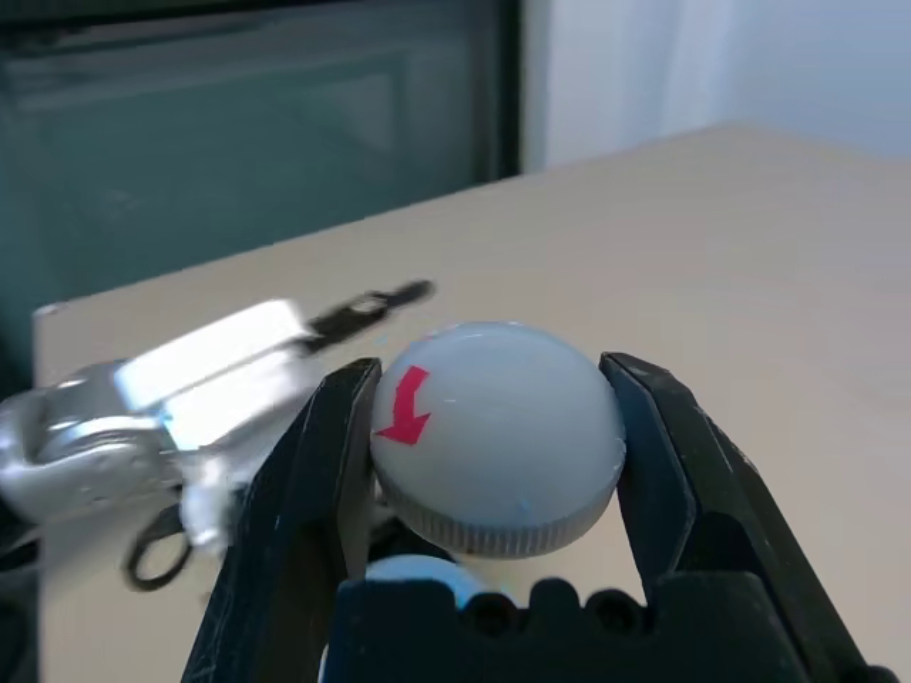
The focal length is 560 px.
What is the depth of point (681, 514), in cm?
8.3
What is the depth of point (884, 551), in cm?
36.1
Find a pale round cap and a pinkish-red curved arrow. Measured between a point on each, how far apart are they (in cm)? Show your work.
Pale round cap: pixel (501, 443), depth ≈ 10.7 cm
Pinkish-red curved arrow: pixel (406, 407), depth ≈ 11.3 cm
Gap in the image plane ≈ 1.9 cm
Depth gap = 11.3 - 10.7 = 0.6 cm
Total distance = sqrt(gap in the image plane^2 + depth gap^2) = sqrt(1.9^2 + 0.6^2) = 2.0 cm
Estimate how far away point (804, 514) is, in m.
0.388
